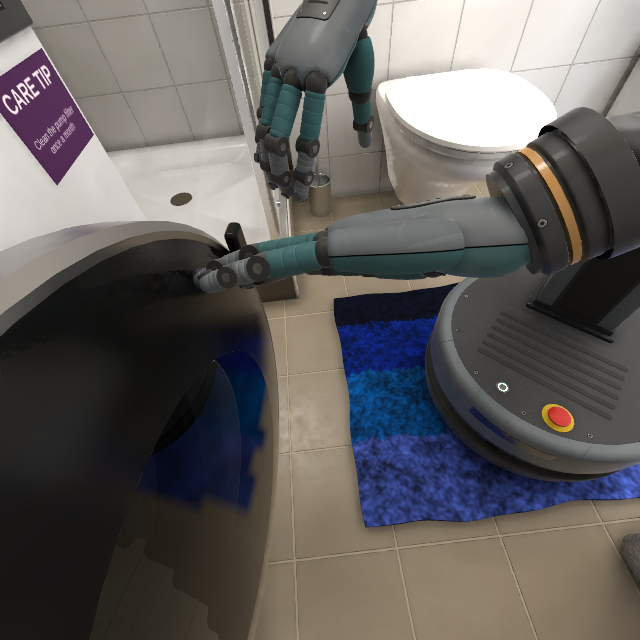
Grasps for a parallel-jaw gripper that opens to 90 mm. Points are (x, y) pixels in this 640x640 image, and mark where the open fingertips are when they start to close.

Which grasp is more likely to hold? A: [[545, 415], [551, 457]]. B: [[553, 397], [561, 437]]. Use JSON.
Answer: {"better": "B", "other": "finger_hits_object"}

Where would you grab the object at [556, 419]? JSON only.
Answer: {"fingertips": [[550, 401], [565, 433]]}

